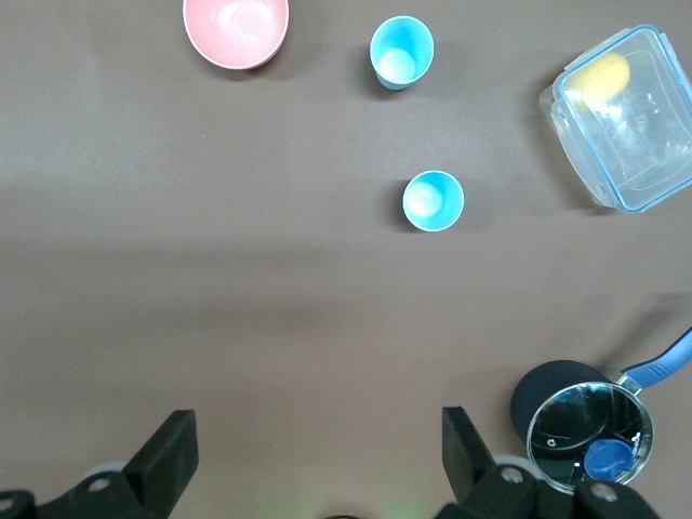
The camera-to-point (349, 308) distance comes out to 0.64 m.
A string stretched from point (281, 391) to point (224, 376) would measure 0.09 m.
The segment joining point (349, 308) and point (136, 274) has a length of 0.33 m.
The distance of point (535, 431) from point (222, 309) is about 0.48 m.
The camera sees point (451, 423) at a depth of 0.14 m.
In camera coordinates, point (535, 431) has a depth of 0.57 m.
